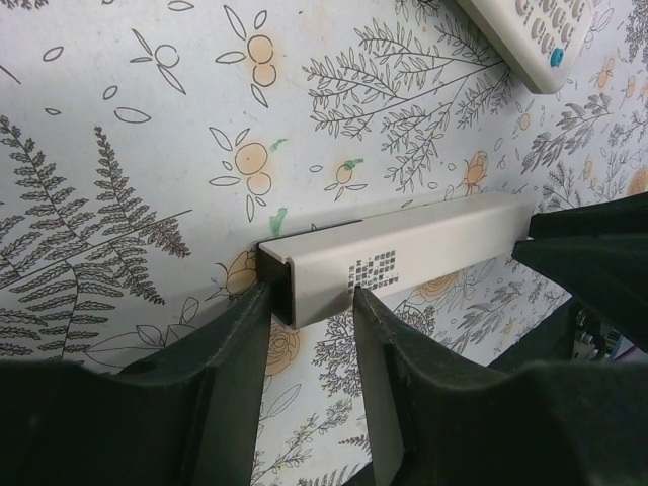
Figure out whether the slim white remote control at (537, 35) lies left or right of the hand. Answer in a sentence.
Measured against the claw, the slim white remote control at (537, 35) lies right.
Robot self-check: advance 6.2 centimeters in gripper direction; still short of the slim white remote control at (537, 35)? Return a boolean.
true
